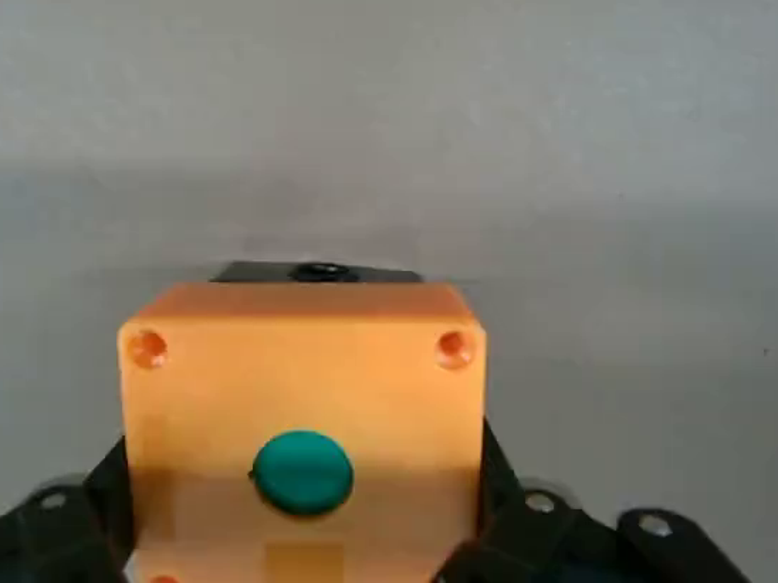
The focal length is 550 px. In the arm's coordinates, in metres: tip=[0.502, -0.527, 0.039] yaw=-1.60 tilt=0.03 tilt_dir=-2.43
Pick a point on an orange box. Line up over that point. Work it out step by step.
Orange box: pixel (300, 413)
Where the gripper would land: (316, 428)
Error right in the picture ≈ -0.002 m
Error up in the picture ≈ 0.022 m
Picture right, in the arm's axes = (cos(yaw), sin(yaw)) = (cos(-1.60), sin(-1.60)) = (-0.029, -1.000)
Picture up, in the arm's axes = (-sin(yaw), cos(yaw)) = (1.000, -0.029)
Move = error right × picture right + error up × picture up = -0.002 × (-0.029, -1.000) + 0.022 × (1.000, -0.029) = (0.022, 0.001) m
Goal = tip + move = (0.502, -0.527) + (0.022, 0.001) = (0.524, -0.526) m
Distance to move = √(0.022² + 0.001²) = 0.022 m
Lined up already (within 0.02 m)? 0.022 ≥ 0.02, so no
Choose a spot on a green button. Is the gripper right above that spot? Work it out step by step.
Green button: pixel (303, 473)
Where the gripper would land: (316, 428)
Error right in the picture ≈ -0.001 m
Error up in the picture ≈ 0.009 m, ignoring height (the point only appears below the landing spot because of the viewpoint)
Picture right, in the arm's axes = (cos(yaw), sin(yaw)) = (cos(-1.60), sin(-1.60)) = (-0.029, -1.000)
Picture up, in the arm's axes = (-sin(yaw), cos(yaw)) = (1.000, -0.029)
Move = error right × picture right + error up × picture up = -0.001 × (-0.029, -1.000) + 0.009 × (1.000, -0.029) = (0.009, 0.001) m
Goal = tip + move = (0.502, -0.527) + (0.009, 0.001) = (0.511, -0.526) m
Distance to move = √(0.009² + 0.001²) = 0.009 m
Lined up (within 0.02 m)? 0.009 < 0.02, so yes
